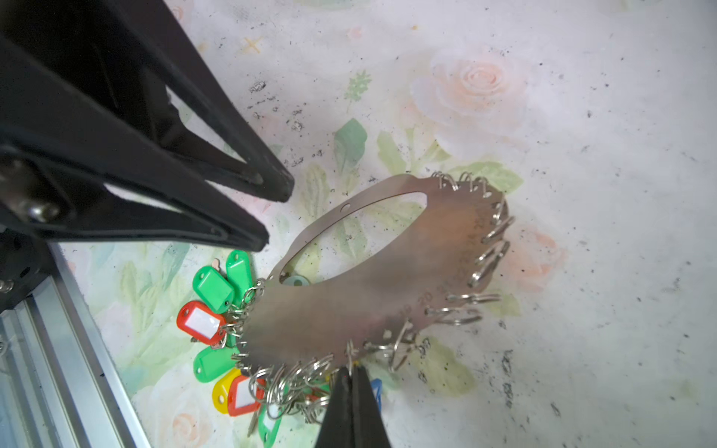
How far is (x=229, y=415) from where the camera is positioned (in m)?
0.18

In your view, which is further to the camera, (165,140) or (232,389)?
(232,389)

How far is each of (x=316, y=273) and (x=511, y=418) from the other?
6.09 inches

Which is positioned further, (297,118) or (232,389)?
(297,118)

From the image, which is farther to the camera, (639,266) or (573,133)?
(573,133)

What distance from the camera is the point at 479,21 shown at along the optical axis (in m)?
0.24

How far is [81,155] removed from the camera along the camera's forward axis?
0.06m

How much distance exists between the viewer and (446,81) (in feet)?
0.75

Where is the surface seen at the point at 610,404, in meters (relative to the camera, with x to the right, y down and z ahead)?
(0.155, 0.093, 0.150)

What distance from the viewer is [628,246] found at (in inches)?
6.74

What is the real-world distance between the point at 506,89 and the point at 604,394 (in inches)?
8.66

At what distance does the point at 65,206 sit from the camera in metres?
0.08

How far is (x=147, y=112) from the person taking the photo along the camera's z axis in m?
0.09

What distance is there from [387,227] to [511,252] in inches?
3.57

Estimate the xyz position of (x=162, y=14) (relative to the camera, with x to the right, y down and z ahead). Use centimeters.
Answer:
(-6.2, -6.8, 8.2)

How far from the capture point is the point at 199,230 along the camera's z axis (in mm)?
94

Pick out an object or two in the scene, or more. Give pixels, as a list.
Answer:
- keys (377, 389)

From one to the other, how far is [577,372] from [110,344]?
1.141ft
